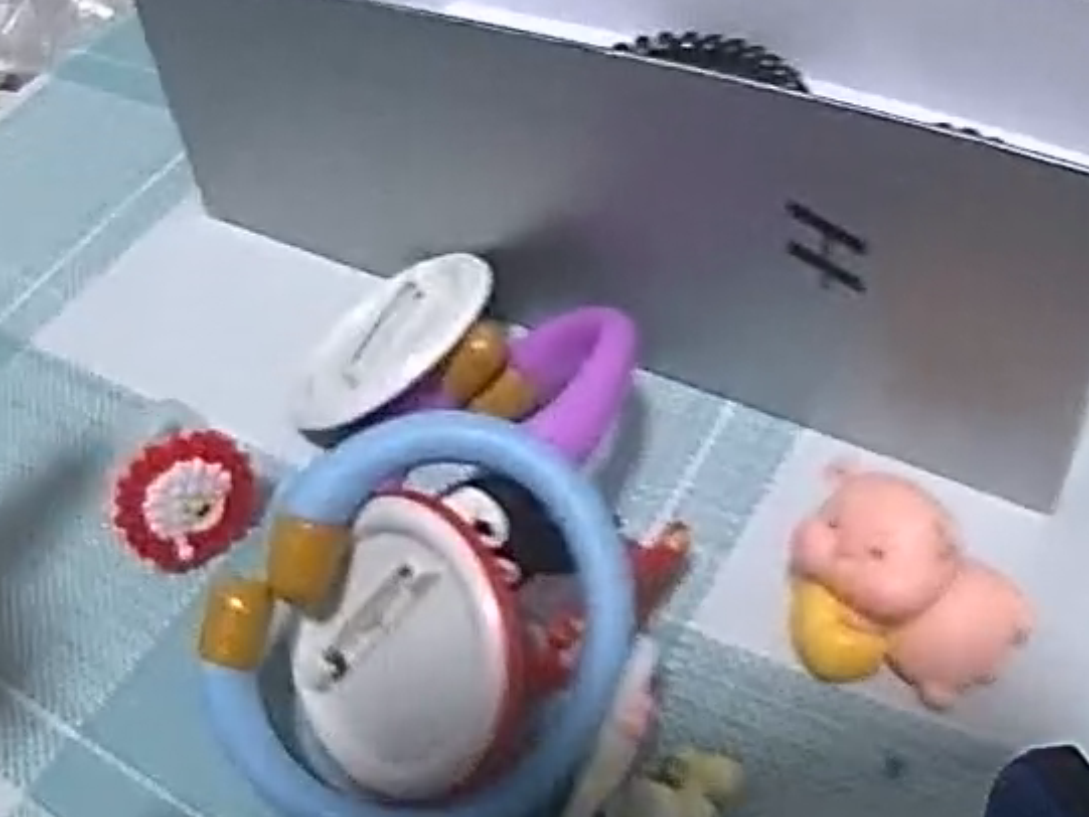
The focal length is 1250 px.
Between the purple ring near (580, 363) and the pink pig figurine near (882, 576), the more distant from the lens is the purple ring.
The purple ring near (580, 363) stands 0.031 meters high.
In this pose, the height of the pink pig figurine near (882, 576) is 0.021 meters.
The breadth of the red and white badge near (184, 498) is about 0.024 meters.
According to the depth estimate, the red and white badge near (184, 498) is 0.190 meters from the camera.
